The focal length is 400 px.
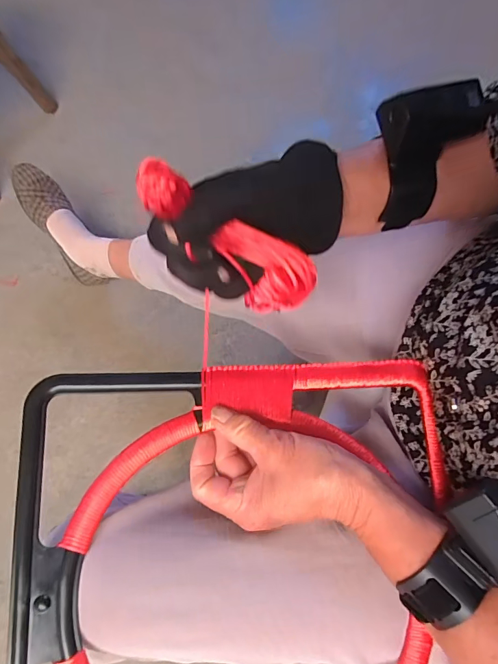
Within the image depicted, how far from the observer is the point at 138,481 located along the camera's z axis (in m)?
0.73

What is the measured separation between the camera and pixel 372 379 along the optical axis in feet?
1.09

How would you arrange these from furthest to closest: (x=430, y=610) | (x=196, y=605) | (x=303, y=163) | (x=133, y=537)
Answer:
1. (x=303, y=163)
2. (x=133, y=537)
3. (x=196, y=605)
4. (x=430, y=610)

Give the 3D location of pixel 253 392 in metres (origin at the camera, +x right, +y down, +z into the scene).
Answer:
(0.004, 0.052, 0.318)

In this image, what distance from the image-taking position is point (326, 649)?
0.833 ft

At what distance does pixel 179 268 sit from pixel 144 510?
0.18m

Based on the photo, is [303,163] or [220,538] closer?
[220,538]

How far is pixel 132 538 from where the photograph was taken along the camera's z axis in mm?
272

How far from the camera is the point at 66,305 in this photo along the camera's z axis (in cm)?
93.3

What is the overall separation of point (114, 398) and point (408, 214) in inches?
26.89

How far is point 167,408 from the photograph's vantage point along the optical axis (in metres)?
0.82

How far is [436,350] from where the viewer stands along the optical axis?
0.31m

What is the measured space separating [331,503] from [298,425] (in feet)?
0.24

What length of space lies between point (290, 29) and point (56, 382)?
1.35 m

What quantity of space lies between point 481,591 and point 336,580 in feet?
0.30

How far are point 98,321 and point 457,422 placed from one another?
2.626 ft

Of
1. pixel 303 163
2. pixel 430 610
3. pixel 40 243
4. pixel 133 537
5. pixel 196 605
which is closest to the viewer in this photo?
pixel 430 610

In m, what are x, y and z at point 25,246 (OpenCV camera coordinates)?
(-0.538, -0.188, 1.023)

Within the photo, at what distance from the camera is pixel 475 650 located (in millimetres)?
208

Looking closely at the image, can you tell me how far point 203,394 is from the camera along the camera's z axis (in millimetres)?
315

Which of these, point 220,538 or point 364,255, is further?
point 364,255

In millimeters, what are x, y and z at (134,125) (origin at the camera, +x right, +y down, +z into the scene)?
(-292, -501, 1143)

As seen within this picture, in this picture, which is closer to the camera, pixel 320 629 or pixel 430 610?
pixel 430 610
